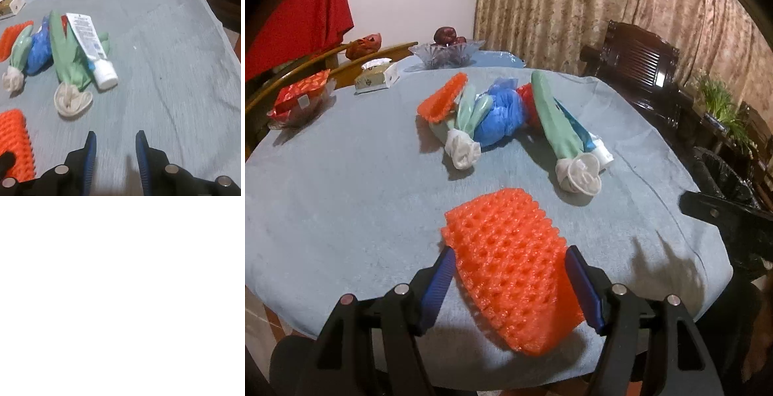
distance camera the surface at column 101, row 70
Give it in cm. -> 22.0 cm
Work out whether the surface at column 173, row 158 or the white toothpaste tube at pixel column 91, row 46 is the more distant one. -> the white toothpaste tube at pixel column 91, row 46
From this vantage point, how far off is the surface at column 173, row 177? Give it in cm. -> 7.4 cm
